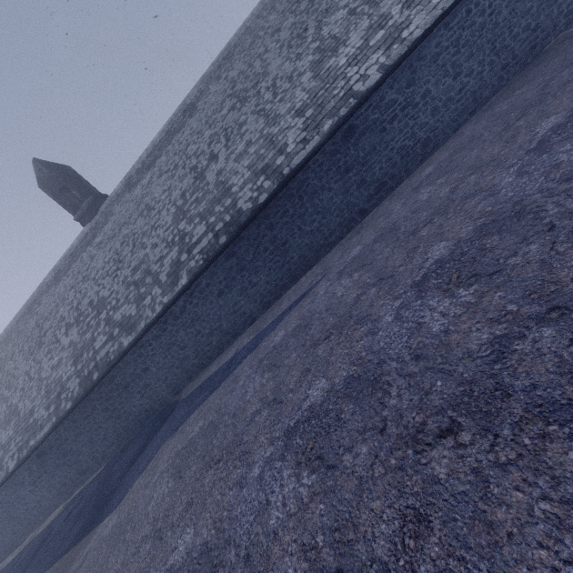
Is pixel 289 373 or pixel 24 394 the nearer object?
pixel 289 373

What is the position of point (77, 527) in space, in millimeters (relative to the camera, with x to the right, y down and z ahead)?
(-6999, 8096, 9800)

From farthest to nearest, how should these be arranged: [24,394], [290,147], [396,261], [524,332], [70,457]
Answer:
[24,394], [70,457], [290,147], [396,261], [524,332]

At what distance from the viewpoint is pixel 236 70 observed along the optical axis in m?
13.0

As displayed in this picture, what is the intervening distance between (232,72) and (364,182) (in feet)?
28.4

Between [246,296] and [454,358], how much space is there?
330 inches

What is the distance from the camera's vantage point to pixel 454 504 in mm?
2450

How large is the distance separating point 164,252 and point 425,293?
1036 centimetres

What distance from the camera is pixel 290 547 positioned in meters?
3.32

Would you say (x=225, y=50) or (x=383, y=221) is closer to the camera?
(x=383, y=221)

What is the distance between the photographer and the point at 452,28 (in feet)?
27.7

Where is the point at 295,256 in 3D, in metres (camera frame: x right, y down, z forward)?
(0.32, -1.08, 10.57)

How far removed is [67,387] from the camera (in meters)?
12.8

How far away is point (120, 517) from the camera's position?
25.2 ft

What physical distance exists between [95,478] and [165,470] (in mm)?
8209

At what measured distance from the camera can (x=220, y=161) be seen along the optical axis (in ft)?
38.0

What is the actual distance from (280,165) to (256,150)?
1537 millimetres

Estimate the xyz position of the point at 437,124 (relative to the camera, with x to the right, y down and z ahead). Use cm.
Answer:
(482, -517, 924)

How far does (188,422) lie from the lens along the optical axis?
8.92 meters

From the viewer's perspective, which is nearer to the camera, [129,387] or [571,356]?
[571,356]

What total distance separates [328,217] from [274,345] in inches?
191

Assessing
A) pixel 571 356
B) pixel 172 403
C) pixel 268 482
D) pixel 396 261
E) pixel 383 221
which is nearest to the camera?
pixel 571 356

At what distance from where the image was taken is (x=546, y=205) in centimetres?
408
